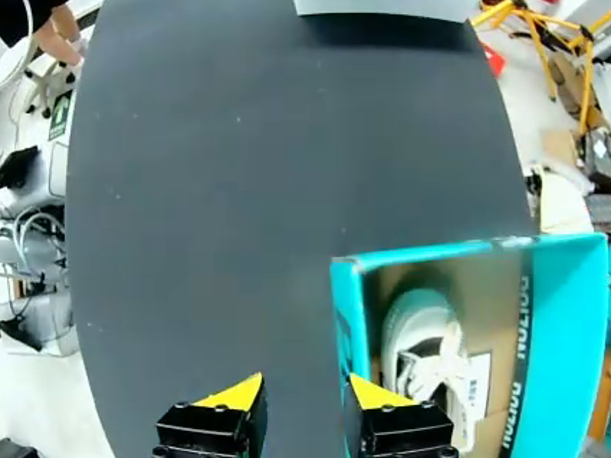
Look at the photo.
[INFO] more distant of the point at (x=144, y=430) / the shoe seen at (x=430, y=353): the point at (x=144, y=430)
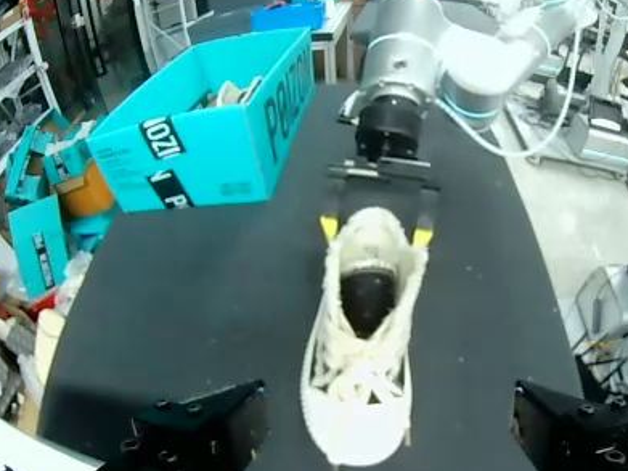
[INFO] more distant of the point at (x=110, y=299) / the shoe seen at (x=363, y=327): the point at (x=110, y=299)
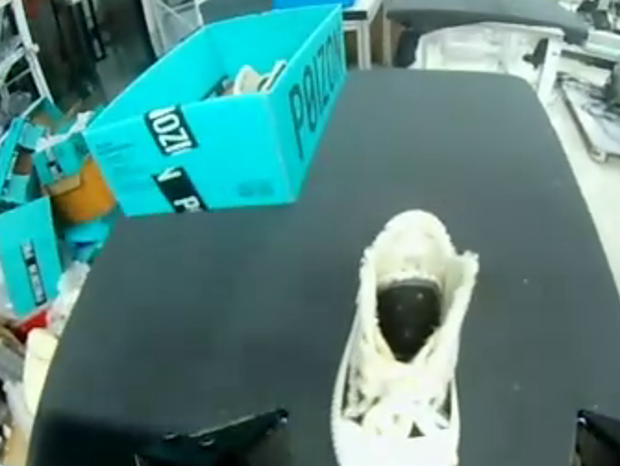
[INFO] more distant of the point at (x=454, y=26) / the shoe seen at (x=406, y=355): the point at (x=454, y=26)
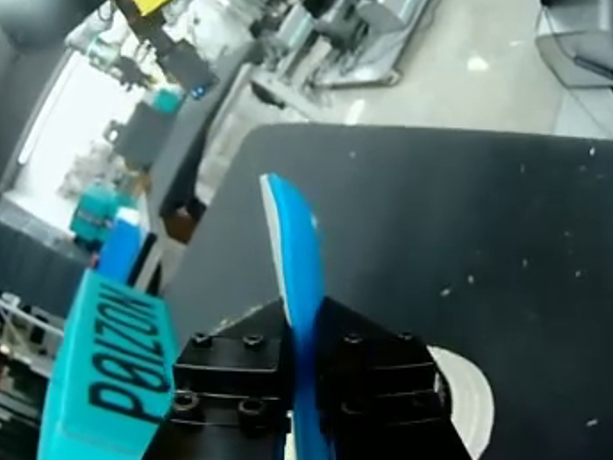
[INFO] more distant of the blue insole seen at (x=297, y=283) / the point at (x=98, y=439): the point at (x=98, y=439)
